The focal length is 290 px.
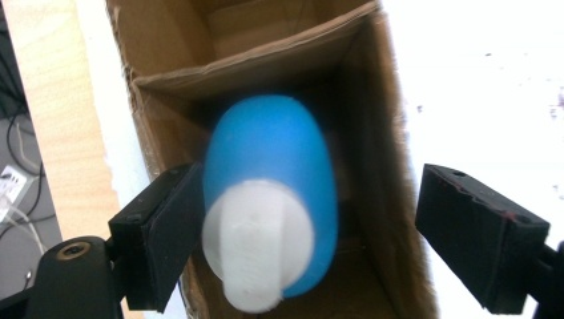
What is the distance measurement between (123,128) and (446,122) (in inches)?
12.14

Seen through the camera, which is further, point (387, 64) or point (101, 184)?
point (101, 184)

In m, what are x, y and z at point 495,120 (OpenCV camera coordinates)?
(0.190, -0.036, 0.256)

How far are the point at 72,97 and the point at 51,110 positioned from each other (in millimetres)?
28

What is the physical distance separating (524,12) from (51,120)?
46.6cm

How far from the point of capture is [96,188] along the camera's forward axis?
305 mm

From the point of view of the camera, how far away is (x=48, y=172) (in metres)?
0.308

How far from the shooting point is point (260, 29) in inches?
10.29

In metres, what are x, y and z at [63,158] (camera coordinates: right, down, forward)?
(-0.234, -0.002, 0.306)

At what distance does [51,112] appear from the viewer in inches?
11.95

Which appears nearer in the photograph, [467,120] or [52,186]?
[467,120]

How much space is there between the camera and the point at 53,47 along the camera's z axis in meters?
0.298

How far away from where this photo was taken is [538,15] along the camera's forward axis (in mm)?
247

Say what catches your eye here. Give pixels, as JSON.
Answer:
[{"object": "white cap", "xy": [260, 242]}]

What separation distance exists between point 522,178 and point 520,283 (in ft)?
0.828

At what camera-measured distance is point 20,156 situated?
3.231ft

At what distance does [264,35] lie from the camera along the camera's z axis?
0.859ft

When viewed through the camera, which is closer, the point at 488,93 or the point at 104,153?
the point at 488,93
